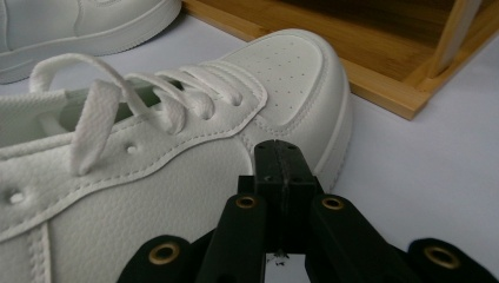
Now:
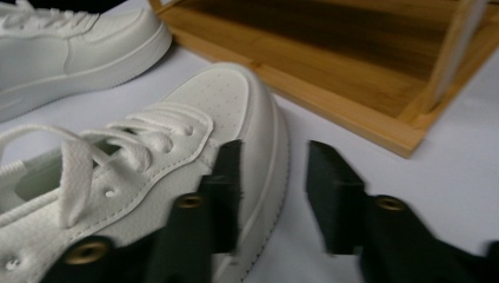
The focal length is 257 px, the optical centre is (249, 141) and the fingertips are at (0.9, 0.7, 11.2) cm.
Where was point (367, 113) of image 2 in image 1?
[374, 77]
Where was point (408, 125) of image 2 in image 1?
[414, 88]
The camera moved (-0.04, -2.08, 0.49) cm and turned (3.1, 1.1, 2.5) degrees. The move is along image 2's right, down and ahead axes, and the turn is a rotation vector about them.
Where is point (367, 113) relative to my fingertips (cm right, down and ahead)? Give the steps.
Match in image 1: (374, 77)
Lens distortion: small
Without the rotation = (374, 77) rotated by (-3.1, -1.1, -2.5) degrees = (364, 87)
Shift in y = 87 - 113 = -26 px
Pixels from centre = 87 - 141 = -54 px
Depth = (focal length * move down - pixels from centre * move ahead) / shift = (257 * (-2.08) - (-54) * 0.49) / (-26) = (-534.56 - (-26.46)) / (-26) = -508.1 / (-26) = 19.5 cm
Right of the camera = (x - centre x) * depth / focal length = (367 - 249) * 19.5 / 257 = 9.0 cm
Down from the camera = (y - centre y) * depth / focal length = (113 - 141) * 19.5 / 257 = -2.1 cm
From the fingertips = (right, down, depth) - fingertips = (9.0, -2.1, 19.5) - (0.9, 0.7, 11.2) = (8.1, -2.8, 8.3) cm
Would closing now pinch that exact spot? no
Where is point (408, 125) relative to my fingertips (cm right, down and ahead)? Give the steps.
Match in image 1: (414, 88)
Lens distortion: small
Without the rotation = (414, 88) rotated by (-3.1, -1.1, -2.5) degrees = (403, 96)
Shift in y = 96 - 125 = -29 px
Pixels from centre = 96 - 141 = -45 px
Depth = (focal length * move down - pixels from centre * move ahead) / shift = (257 * (-2.08) - (-45) * 0.49) / (-29) = (-534.56 - (-22.05)) / (-29) = -512.51 / (-29) = 17.7 cm
Right of the camera = (x - centre x) * depth / focal length = (408 - 249) * 17.7 / 257 = 11.0 cm
Down from the camera = (y - centre y) * depth / focal length = (125 - 141) * 17.7 / 257 = -1.1 cm
From the fingertips = (right, down, depth) - fingertips = (11.0, -1.1, 17.7) - (0.9, 0.7, 11.2) = (10.1, -1.8, 6.5) cm
Would closing now pinch that exact spot? no
